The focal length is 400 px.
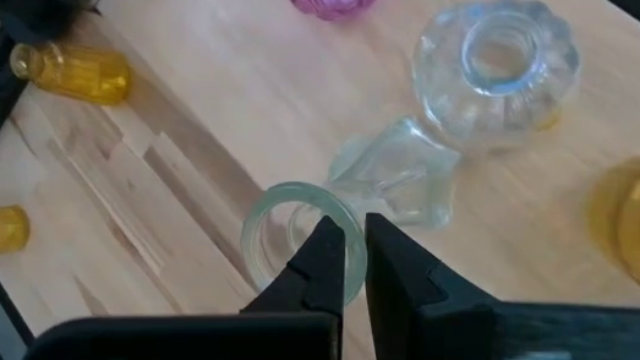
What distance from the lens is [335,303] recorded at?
0.062 m

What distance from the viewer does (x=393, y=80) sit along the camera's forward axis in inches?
8.79

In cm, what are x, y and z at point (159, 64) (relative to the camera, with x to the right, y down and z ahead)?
(-11.5, -8.3, 27.9)

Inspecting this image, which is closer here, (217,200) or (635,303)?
(635,303)

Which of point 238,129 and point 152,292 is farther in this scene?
point 152,292

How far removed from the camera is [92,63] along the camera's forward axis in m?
0.427

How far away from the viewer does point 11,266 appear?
56.3cm

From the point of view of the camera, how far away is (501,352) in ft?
0.128

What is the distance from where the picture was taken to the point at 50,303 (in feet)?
1.766

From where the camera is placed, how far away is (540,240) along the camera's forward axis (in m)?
0.202

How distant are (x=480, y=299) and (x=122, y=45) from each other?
1.730 feet

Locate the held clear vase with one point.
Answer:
[406, 183]

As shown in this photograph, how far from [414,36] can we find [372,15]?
0.028 meters

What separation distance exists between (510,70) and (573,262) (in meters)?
0.108

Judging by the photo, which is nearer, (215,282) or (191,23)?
(191,23)

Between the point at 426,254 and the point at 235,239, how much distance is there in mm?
375

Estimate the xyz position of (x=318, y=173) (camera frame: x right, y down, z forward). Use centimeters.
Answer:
(-0.1, -0.4, 24.1)

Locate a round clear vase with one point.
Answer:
(497, 66)

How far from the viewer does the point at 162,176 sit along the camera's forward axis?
465mm
